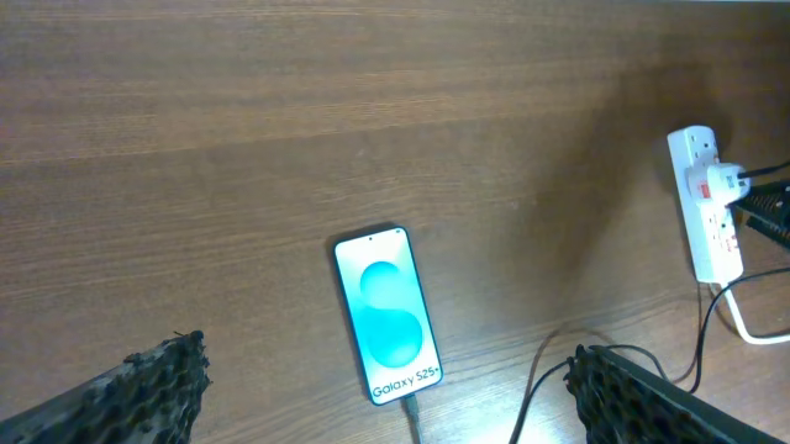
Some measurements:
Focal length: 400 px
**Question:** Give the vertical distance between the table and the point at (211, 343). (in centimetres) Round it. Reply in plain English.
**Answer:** Measured up from the table, the point at (211, 343) is at 0 cm.

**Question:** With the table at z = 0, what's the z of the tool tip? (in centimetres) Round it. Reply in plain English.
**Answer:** The fingertips are 29 cm off the table.

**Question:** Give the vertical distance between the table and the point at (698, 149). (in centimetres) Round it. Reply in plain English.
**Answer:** The point at (698, 149) is 3 cm above the table.

